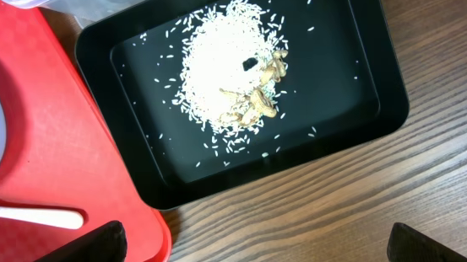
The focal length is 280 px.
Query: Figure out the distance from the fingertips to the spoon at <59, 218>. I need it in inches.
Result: Around 12.6 in to the spoon at <59, 218>.
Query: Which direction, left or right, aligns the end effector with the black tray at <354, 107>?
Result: Right, judging by the image.
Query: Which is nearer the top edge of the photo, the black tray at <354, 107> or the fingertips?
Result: The black tray at <354, 107> is closer to the top edge than the fingertips.
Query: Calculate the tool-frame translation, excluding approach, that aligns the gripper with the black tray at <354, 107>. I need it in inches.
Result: It's 3.9 in right and 0.8 in down.
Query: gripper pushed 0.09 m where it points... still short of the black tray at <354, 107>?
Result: Yep
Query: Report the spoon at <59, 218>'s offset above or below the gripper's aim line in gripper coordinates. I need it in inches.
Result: You'd move 5.8 in down.
